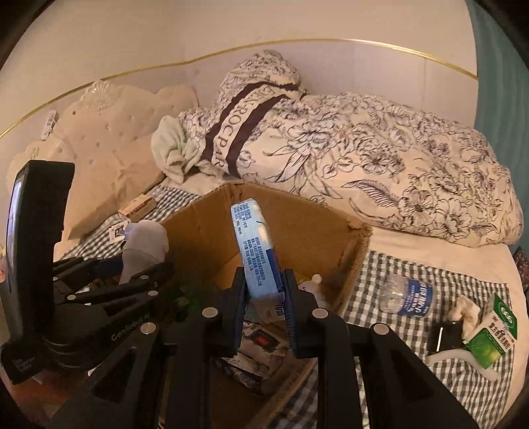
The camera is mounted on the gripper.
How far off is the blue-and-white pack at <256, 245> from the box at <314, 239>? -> About 18.1 cm.
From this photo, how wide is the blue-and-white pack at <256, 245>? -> About 1.8 cm.
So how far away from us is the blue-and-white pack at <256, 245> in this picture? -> About 11.7 cm.
